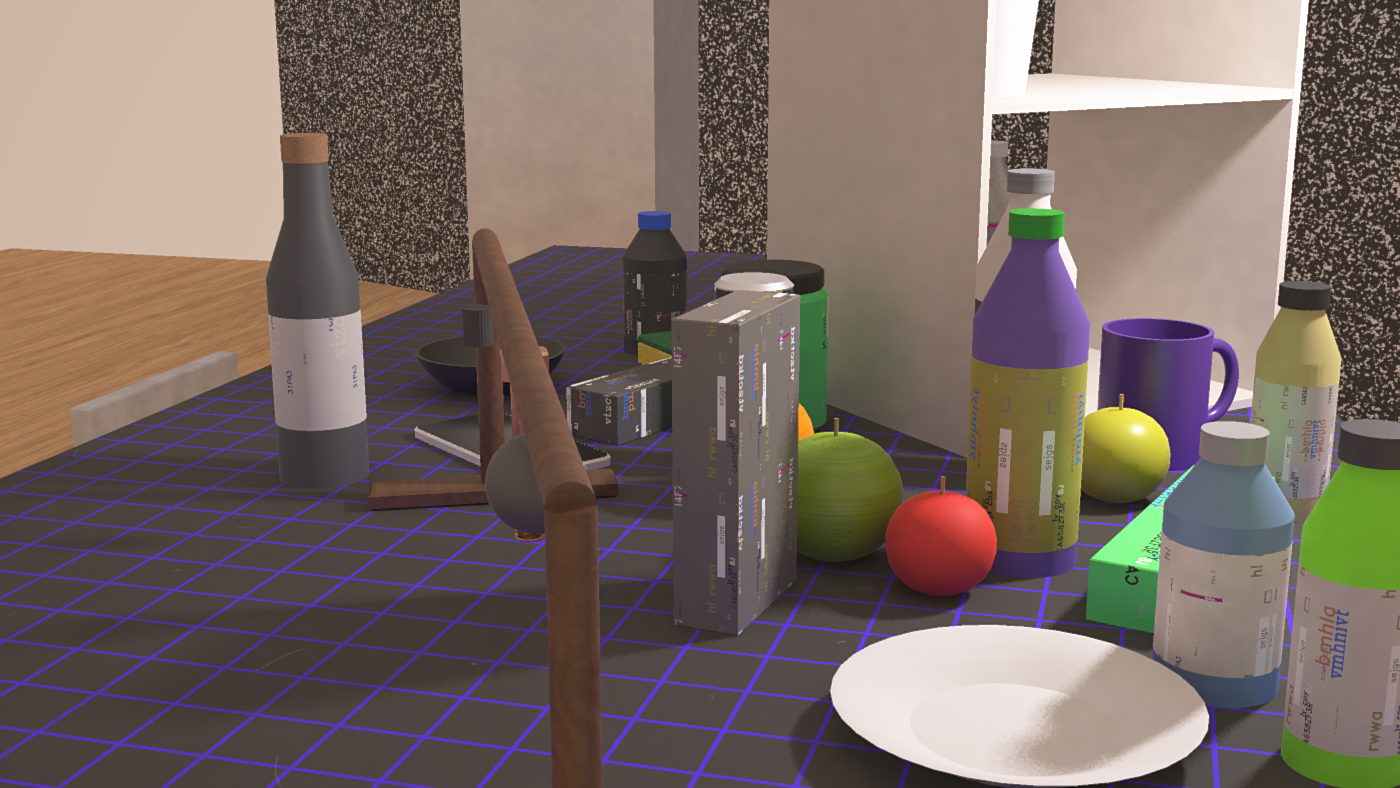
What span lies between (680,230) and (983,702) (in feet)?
7.869

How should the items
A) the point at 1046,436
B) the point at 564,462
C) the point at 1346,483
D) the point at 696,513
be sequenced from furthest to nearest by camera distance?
1. the point at 1046,436
2. the point at 696,513
3. the point at 1346,483
4. the point at 564,462

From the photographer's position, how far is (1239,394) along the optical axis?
4.191ft

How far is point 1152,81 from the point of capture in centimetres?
131.7

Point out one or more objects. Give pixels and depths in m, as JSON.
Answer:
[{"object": "plate", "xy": [1019, 705], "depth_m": 0.732}, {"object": "cap", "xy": [477, 326], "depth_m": 0.935}]

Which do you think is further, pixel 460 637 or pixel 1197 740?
pixel 460 637

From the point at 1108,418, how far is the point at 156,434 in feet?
2.264

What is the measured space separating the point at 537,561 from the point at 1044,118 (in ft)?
11.322

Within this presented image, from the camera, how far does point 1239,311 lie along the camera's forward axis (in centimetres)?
128.8

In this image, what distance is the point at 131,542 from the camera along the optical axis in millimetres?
962

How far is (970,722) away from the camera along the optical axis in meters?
0.715

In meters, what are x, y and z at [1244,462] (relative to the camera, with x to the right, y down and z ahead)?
(0.247, 0.031, 0.724)

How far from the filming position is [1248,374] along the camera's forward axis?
1.288 m

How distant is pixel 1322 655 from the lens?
2.161 ft

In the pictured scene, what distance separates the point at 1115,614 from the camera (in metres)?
0.831

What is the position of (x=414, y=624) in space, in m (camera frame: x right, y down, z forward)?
(-0.150, 0.121, 0.837)

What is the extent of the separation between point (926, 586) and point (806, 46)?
537 millimetres

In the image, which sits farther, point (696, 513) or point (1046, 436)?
point (1046, 436)
